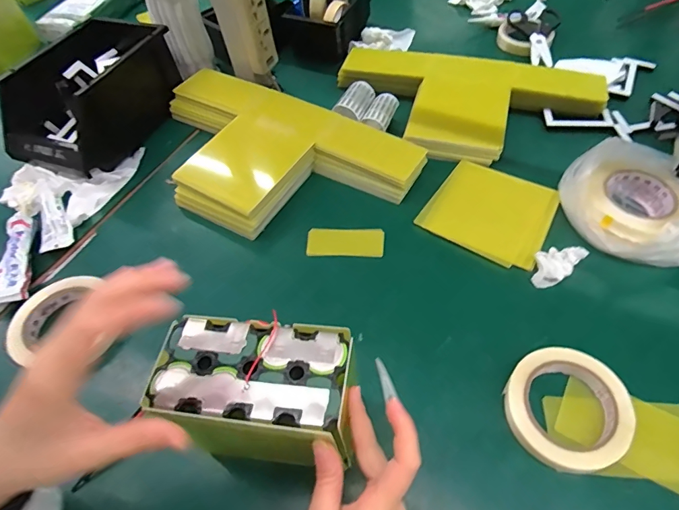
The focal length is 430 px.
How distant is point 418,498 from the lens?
0.386 metres

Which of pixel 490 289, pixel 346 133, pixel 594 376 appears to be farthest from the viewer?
pixel 346 133

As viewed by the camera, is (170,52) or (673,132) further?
(170,52)

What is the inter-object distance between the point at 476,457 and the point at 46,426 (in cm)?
34.4

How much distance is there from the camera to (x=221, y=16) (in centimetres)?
67.2

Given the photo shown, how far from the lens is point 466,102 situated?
64.3 cm

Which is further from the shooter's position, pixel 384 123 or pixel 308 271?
pixel 384 123

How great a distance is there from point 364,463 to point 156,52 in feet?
2.187

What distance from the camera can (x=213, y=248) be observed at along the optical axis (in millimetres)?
573

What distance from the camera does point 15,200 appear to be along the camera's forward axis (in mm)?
621

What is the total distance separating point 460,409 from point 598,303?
209 millimetres

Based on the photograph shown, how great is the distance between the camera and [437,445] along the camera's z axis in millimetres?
410

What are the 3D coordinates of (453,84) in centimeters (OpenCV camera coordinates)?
(18.0, -26.9, 66.0)

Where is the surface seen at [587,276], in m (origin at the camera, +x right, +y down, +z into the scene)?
(0.298, 0.025, 0.491)

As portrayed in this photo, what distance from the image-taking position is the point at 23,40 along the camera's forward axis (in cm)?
85.6

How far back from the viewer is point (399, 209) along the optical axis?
0.581 m

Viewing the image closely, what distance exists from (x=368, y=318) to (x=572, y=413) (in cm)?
23.3

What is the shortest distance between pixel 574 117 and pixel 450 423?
52.2 centimetres

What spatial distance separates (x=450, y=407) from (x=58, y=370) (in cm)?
33.9

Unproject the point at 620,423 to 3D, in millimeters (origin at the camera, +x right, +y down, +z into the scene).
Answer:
(258, 155, 374)

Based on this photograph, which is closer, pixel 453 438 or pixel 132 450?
pixel 132 450

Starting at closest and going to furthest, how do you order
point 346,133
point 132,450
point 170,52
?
point 132,450, point 346,133, point 170,52

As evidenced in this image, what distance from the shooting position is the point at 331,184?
2.024 feet
